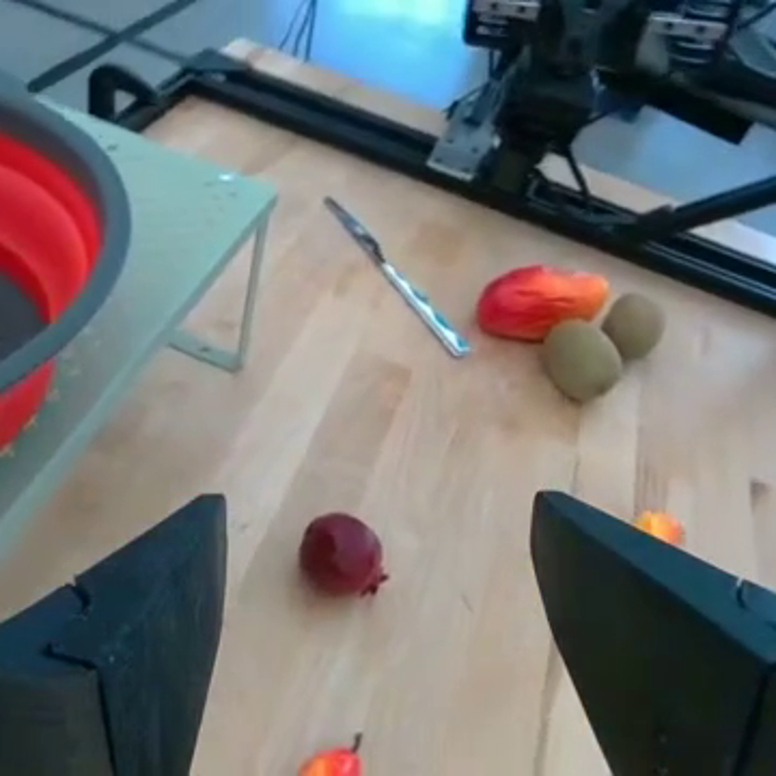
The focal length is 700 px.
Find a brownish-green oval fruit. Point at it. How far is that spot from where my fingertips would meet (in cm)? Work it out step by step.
Where the fingertips would meet: pixel (376, 517), depth ≈ 11.0 cm
Brownish-green oval fruit: pixel (580, 358), depth ≈ 56.1 cm
Forward = object depth - fingertip depth = 56.1 - 11.0 = 45.1 cm
Right of the fingertips ≈ 20.7 cm
Down from the fingertips ≈ -4.8 cm
Distance = √(forward² + right² + down²) = √(45.1² + 20.7² + (-4.8)²) = 49.9 cm
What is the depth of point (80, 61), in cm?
253.5
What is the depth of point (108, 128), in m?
0.426
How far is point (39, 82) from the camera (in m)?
2.378
